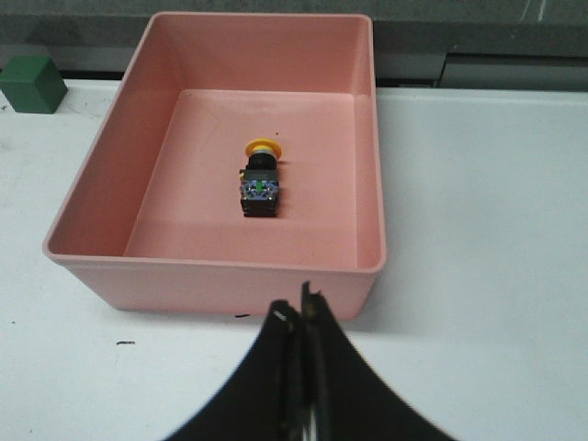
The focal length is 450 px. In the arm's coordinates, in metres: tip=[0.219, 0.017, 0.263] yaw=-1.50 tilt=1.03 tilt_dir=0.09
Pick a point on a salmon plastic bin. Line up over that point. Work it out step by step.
Salmon plastic bin: pixel (150, 229)
Going straight down, the gripper lands: below the image
Gap right in the image ≈ -0.154 m
Gap up in the image ≈ 0.218 m
Image right, in the arm's axes = (cos(yaw), sin(yaw)) = (cos(-1.50), sin(-1.50)) = (0.071, -0.997)
Image up, in the arm's axes = (-sin(yaw), cos(yaw)) = (0.997, 0.071)
Move = gap right × image right + gap up × image up = -0.154 × (0.071, -0.997) + 0.218 × (0.997, 0.071) = (0.206, 0.169) m
Goal = tip + move = (0.219, 0.017) + (0.206, 0.169) = (0.425, 0.186) m
Length of the move = √(0.206² + 0.169²) = 0.266 m
Lined up before the move (within 0.02 m)? 0.266 ≥ 0.02, so no
